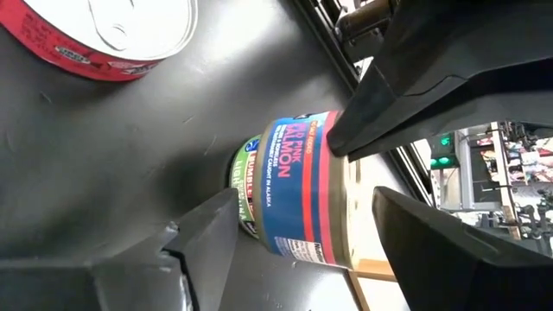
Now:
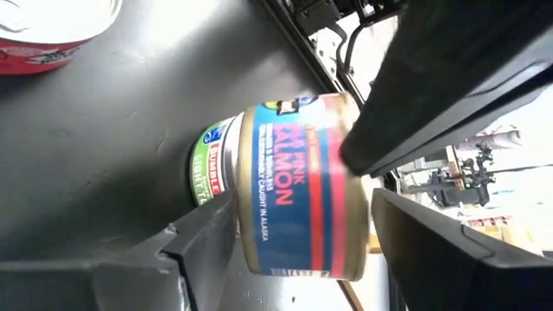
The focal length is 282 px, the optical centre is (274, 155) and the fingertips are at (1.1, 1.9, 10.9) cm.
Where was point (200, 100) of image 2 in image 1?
[246, 114]
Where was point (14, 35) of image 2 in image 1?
[118, 53]
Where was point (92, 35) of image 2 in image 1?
[168, 55]
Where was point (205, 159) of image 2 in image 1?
[244, 165]
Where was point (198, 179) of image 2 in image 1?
[236, 182]
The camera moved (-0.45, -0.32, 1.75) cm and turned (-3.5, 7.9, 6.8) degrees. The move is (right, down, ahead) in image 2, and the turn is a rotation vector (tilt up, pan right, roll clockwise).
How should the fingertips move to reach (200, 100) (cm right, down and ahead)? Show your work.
Match in image 1: (246, 114)
Lens distortion: small
With the camera's turn undone = (246, 114) rotated by (3.5, -7.9, -6.8) degrees = (200, 101)
Disparity in y = 101 - 100 = 1 px, too small to triangulate
Depth: about 19.8 cm
Right of the camera = (x - centre x) * depth / focal length = (200 - 274) * 19.8 / 282 = -5.2 cm
Down from the camera = (y - centre y) * depth / focal length = (100 - 155) * 19.8 / 282 = -3.9 cm
Offset = (right, down, depth) - fingertips = (-5.2, -3.9, 19.8) - (1.1, 1.9, 10.9) = (-6.3, -5.8, 8.9) cm
Between the fingers? no
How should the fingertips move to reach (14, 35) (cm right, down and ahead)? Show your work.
Match in image 1: (118, 53)
Lens distortion: small
With the camera's turn undone = (118, 53) rotated by (3.5, -7.9, -6.8) degrees = (44, 46)
Disparity in x = 44 - 14 = 30 px
Pixels from centre = 44 - 274 = -230 px
Depth = (focal length * move right - pixels from centre * move ahead) / disparity = (282 * (-0.45) - (-230) * 1.75) / 30 = (-126.9 - (-402.5)) / 30 = 275.6 / 30 = 9.2 cm
Right of the camera = (x - centre x) * depth / focal length = (14 - 274) * 9.2 / 282 = -8.5 cm
Down from the camera = (y - centre y) * depth / focal length = (35 - 155) * 9.2 / 282 = -3.9 cm
Offset = (right, down, depth) - fingertips = (-8.5, -3.9, 9.2) - (1.1, 1.9, 10.9) = (-9.6, -5.8, -1.7) cm
Between the fingers? no
